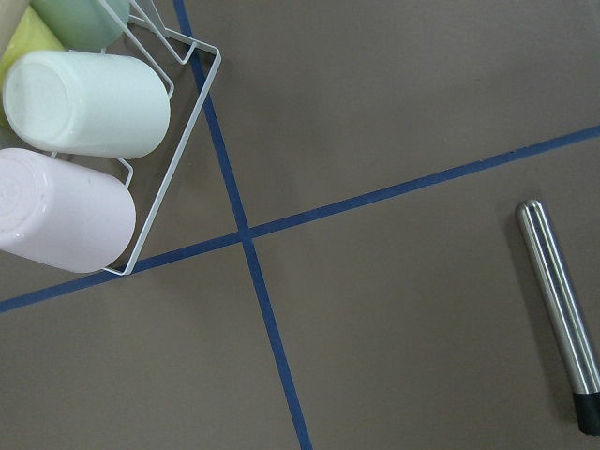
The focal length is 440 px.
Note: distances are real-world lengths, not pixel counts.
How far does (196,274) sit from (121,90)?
17.9 cm

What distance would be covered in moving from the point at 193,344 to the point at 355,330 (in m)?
0.147

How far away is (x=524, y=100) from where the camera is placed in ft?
1.383

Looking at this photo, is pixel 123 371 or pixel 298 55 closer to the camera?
pixel 123 371

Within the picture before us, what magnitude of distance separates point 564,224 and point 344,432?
0.920 feet

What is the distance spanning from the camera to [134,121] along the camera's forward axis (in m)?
0.291

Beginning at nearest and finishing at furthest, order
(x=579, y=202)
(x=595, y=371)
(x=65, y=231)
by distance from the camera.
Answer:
(x=65, y=231) → (x=595, y=371) → (x=579, y=202)

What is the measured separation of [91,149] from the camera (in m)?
0.278

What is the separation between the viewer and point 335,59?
423mm

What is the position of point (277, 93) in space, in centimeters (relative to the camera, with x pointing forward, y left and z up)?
(41.8, 2.2, 12.9)

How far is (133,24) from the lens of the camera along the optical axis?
42.4 cm

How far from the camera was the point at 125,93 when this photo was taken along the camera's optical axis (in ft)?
0.922

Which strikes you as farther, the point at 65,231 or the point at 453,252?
the point at 453,252

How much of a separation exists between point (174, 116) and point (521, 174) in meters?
0.334

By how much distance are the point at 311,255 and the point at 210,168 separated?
0.125 m

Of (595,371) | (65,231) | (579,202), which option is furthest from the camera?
(579,202)

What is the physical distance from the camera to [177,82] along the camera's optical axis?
16.42 inches

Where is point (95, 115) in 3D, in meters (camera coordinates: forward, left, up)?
(0.260, 0.123, 0.067)

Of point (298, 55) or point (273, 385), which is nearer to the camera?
point (273, 385)

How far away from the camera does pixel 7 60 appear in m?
0.256

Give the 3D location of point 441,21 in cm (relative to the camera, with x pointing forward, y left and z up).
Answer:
(42.9, -13.9, 20.4)

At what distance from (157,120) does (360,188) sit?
19.1 centimetres

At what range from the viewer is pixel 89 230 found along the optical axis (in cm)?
27.4
